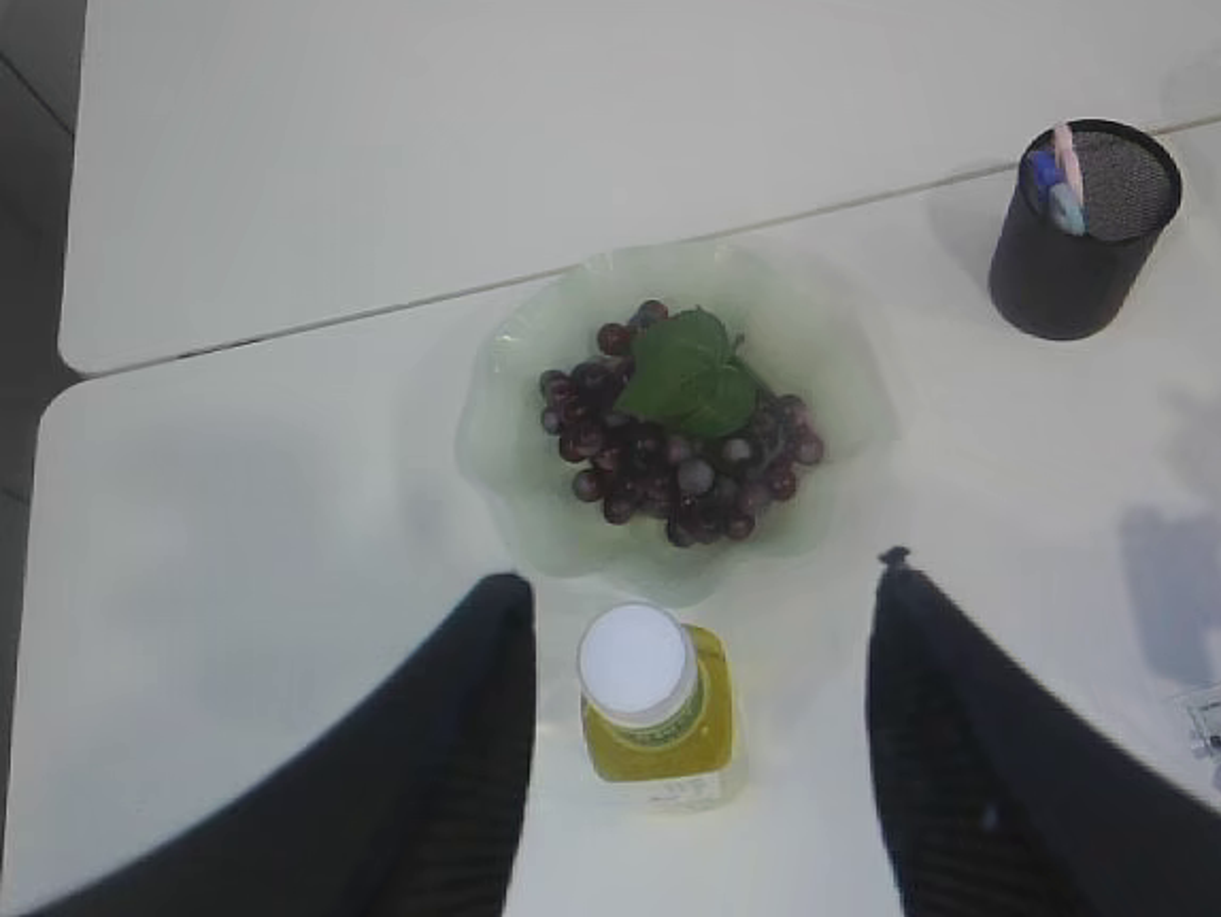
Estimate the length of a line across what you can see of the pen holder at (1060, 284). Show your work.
Actual span: about 12.7 cm
Opposite edges: (1016, 326), (1133, 128)
Span in the image = sqrt((1133 - 1016)^2 + (326 - 128)^2) = 230 px
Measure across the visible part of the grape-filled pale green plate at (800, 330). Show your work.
Actual span: about 19.9 cm
Opposite edges: (625, 251), (712, 575)
Span in the image = sqrt((712 - 625)^2 + (575 - 251)^2) = 335 px
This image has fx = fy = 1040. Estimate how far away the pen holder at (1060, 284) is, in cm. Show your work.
Distance from the camera = focal length * actual span / span in the image = 1040 * 12.7 / 230 = 57.4 cm
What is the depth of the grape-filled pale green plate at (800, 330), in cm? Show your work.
Distance from the camera = focal length * actual span / span in the image = 1040 * 19.9 / 335 = 61.8 cm
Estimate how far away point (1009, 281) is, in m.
0.611
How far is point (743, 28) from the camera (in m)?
0.769
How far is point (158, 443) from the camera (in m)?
0.646
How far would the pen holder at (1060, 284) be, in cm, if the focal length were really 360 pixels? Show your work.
Distance from the camera = focal length * actual span / span in the image = 360 * 12.7 / 230 = 19.9 cm
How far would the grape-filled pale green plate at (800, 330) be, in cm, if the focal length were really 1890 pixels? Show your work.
Distance from the camera = focal length * actual span / span in the image = 1890 * 19.9 / 335 = 112.3 cm
